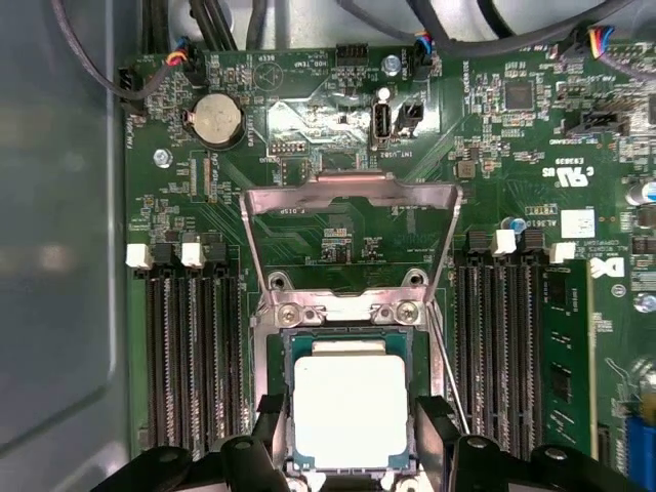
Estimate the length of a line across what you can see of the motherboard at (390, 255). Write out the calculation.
Real size ~ 16.9 cm
Opposite edges: (389, 468), (391, 46)
Size in the image = sqrt((391 - 389)**2 + (468 - 46)**2) = 422 px
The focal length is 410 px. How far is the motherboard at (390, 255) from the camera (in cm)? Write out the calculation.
Depth = focal length * real size / size in the image = 410 * 16.9 / 422 = 16.4 cm
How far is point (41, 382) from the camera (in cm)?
12.1
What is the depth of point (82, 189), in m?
0.144
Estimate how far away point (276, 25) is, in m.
0.182
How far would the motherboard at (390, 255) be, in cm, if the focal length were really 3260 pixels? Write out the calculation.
Depth = focal length * real size / size in the image = 3260 * 16.9 / 422 = 130.6 cm
